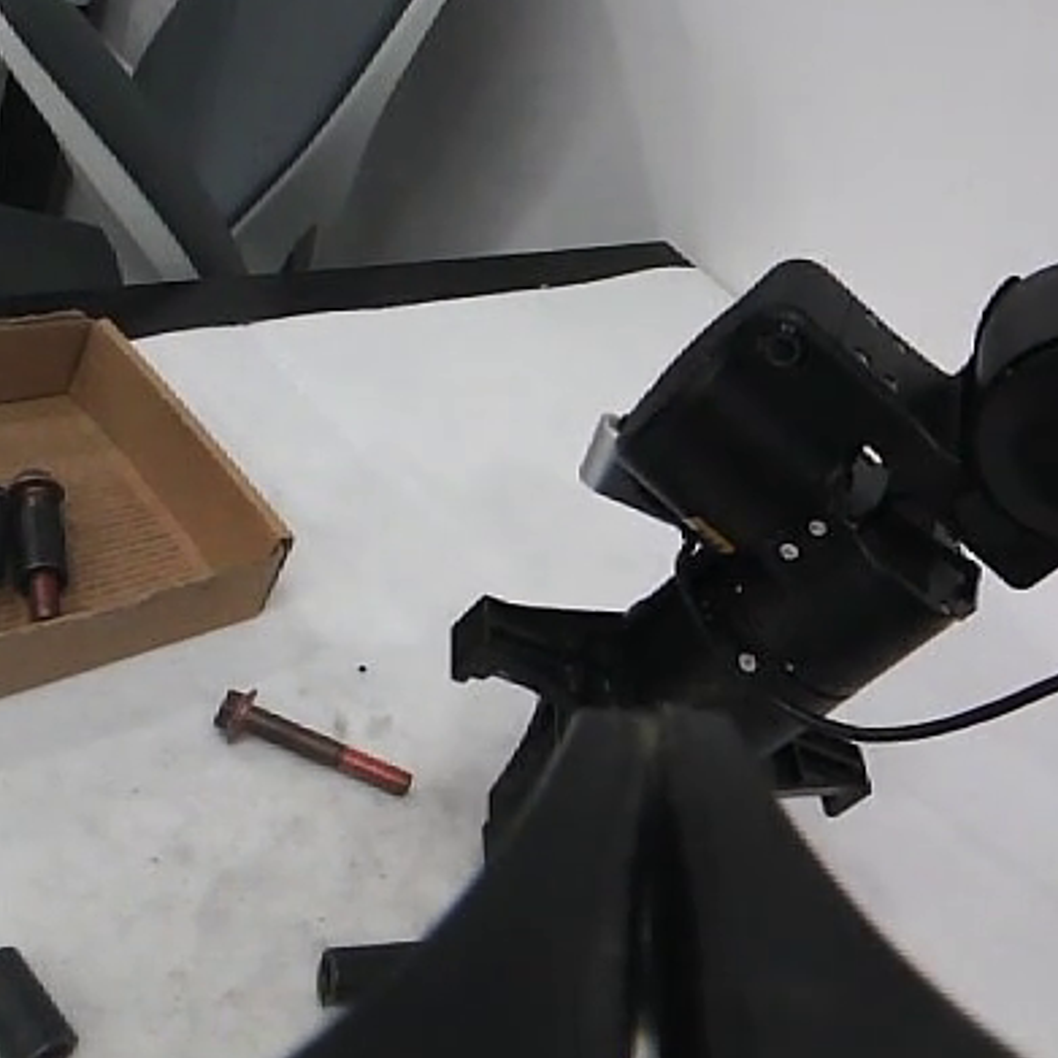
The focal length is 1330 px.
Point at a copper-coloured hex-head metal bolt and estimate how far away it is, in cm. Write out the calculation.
Position in the image: (239, 721)
Edge pixels: (223, 707), (402, 796)
Apparent span = √((402 - 223)² + (796 - 707)²) = 200 px
Physical span ≈ 7.3 cm
Distance from the camera = focal length × physical span / apparent span = 1330 × 7.3 / 200 = 48.5 cm
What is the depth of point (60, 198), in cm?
156.1
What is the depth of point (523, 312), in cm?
82.6
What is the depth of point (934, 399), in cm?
36.1
